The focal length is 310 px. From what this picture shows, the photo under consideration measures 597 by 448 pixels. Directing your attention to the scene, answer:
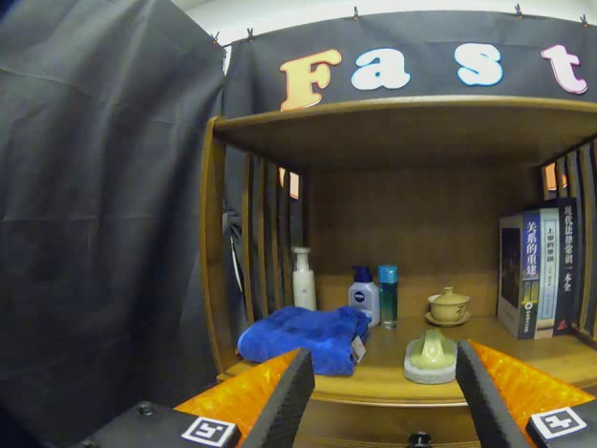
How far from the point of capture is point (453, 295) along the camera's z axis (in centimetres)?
52.7

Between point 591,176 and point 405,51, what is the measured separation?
1191 mm

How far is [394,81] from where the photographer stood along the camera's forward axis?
118.9cm

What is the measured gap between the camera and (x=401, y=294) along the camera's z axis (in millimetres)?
632

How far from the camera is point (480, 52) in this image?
3.375 ft

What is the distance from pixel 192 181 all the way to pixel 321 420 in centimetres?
108.2

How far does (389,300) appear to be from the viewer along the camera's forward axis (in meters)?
0.564

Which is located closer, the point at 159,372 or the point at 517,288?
the point at 517,288

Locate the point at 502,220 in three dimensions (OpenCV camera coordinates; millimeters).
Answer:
(388, -9, 508)

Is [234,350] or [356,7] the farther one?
[356,7]

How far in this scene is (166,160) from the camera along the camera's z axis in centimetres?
107.2

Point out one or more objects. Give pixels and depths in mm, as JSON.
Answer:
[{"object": "small dark round knob", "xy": [418, 444], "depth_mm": 265}, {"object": "countertop", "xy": [575, 355], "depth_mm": 270}, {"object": "folded blue towel", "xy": [303, 336], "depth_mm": 410}, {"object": "drawer", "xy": [374, 422], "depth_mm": 294}, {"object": "white pump bottle", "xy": [304, 279], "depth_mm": 614}, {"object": "wooden cabinet", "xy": [222, 250], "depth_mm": 423}]

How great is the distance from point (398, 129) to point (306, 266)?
0.358m

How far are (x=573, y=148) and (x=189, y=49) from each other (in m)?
1.525

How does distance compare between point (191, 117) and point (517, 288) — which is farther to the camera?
point (191, 117)

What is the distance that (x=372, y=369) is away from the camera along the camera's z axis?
0.387 metres

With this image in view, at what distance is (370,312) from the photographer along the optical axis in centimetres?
57.4

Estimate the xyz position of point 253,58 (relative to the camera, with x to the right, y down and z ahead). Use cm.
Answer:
(-30.9, -101.3, 148.1)
